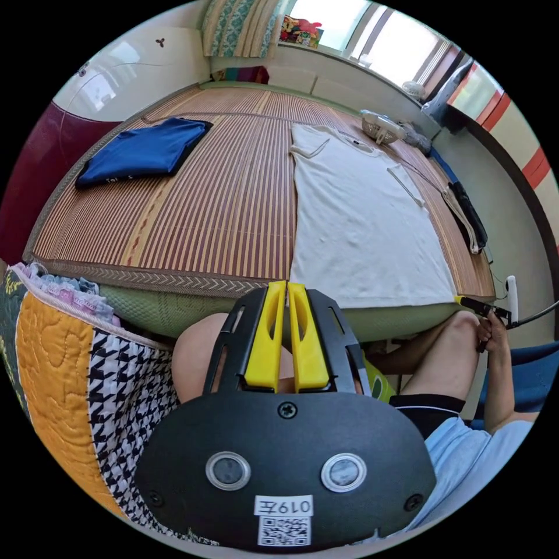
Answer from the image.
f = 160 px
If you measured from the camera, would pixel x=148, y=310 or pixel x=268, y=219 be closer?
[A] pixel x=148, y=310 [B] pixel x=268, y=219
A
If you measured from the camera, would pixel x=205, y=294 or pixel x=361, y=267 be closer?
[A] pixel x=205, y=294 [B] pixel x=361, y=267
A
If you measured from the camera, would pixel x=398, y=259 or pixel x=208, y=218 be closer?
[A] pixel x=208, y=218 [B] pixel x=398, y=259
A
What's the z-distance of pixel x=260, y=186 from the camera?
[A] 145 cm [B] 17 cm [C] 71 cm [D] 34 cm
D
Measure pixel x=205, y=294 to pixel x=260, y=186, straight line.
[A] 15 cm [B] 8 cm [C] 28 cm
C
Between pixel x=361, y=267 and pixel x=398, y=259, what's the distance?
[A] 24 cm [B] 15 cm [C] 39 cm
B
